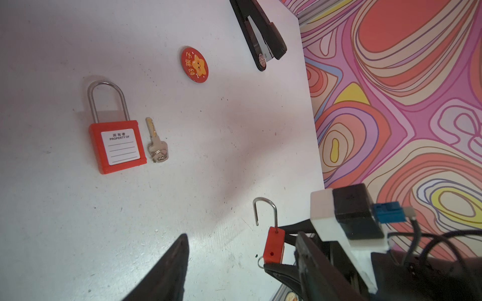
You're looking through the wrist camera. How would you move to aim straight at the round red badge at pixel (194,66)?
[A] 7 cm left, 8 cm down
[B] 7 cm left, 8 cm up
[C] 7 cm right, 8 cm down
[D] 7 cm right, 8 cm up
[B] 7 cm left, 8 cm up
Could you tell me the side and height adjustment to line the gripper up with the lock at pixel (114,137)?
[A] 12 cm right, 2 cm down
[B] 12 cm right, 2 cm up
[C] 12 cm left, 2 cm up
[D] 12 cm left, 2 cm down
[C] 12 cm left, 2 cm up
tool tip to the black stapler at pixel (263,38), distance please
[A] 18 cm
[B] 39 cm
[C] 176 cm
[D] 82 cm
[B] 39 cm
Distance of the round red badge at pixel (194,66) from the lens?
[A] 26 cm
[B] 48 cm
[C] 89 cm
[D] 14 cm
[A] 26 cm
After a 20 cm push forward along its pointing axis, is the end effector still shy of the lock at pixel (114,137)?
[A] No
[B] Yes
[A] No
